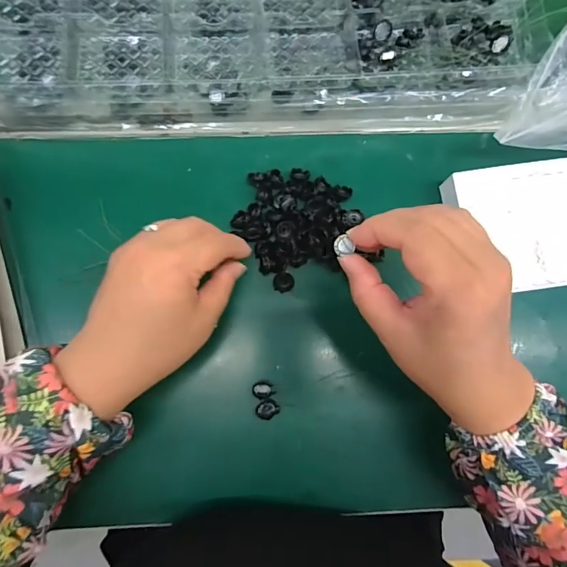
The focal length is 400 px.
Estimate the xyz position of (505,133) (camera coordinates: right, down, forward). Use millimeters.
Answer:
(172, -116, 306)

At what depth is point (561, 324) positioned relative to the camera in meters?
0.323

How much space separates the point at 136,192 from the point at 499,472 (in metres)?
0.317

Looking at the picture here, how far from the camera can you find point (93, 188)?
0.322 m

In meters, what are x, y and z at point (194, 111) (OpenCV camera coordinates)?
(-0.074, -0.144, 0.333)

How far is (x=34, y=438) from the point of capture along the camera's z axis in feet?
0.679

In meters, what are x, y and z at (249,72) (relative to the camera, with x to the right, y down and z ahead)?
(-0.026, -0.165, 0.311)

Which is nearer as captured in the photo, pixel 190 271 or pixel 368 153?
pixel 190 271

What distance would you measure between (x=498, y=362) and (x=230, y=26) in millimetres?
311

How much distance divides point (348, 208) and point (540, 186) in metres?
0.163

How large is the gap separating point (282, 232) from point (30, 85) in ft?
0.700

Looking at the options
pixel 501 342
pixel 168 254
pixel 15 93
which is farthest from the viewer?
pixel 15 93

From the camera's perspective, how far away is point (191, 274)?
226 millimetres

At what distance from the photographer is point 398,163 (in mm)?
338

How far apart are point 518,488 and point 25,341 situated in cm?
34.0

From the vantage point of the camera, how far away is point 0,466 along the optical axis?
21.1 cm

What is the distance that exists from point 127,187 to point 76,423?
0.191m

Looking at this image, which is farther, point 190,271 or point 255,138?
point 255,138

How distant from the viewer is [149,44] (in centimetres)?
30.9

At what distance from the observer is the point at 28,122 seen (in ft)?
1.060

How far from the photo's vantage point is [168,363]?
0.765 ft

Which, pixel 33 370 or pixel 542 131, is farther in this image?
pixel 542 131

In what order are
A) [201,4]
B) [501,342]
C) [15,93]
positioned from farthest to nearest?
[201,4], [15,93], [501,342]
